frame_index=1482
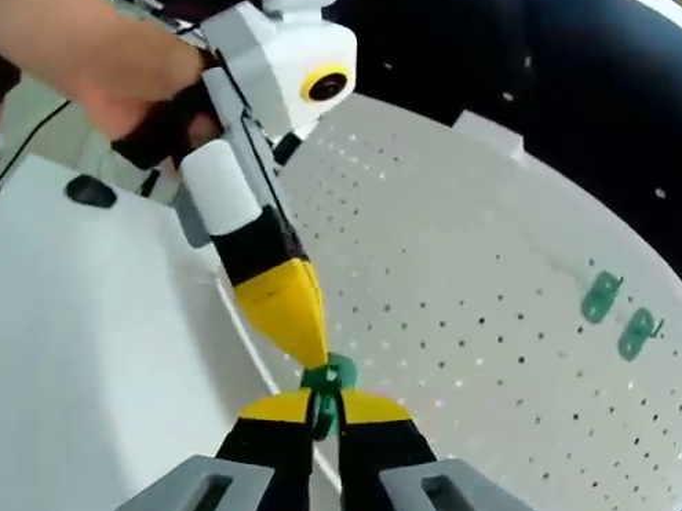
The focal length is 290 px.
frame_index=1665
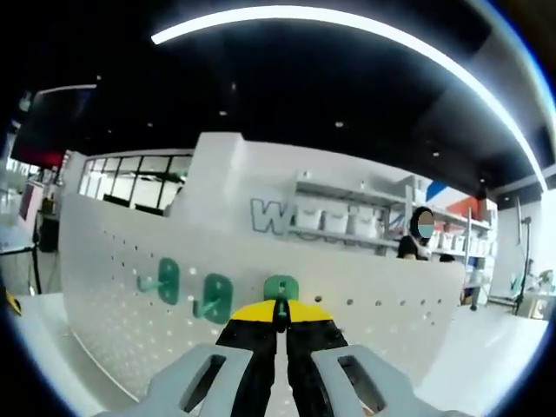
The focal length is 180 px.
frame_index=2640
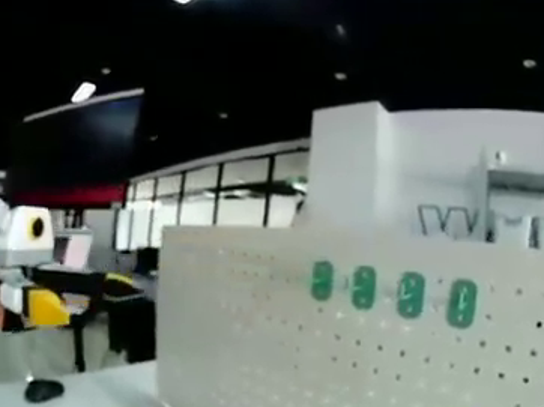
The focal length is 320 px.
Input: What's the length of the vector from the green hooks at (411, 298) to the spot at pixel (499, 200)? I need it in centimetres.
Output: 241.4 cm.
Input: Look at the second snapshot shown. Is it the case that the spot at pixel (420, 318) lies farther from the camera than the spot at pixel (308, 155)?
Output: No.
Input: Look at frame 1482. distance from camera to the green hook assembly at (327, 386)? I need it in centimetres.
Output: 11.4 cm.
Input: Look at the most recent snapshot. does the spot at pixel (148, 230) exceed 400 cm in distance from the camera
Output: Yes.
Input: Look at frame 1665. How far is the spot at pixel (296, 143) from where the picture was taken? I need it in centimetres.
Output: 269.0 cm.
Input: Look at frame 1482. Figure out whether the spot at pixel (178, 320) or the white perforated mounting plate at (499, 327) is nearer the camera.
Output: The white perforated mounting plate at (499, 327).
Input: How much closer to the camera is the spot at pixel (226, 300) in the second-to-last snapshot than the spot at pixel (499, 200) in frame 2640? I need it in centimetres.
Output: 191.1 cm.
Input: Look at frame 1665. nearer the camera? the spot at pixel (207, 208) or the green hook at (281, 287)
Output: The green hook at (281, 287).
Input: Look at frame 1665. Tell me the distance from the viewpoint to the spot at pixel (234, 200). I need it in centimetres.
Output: 267.4 cm.
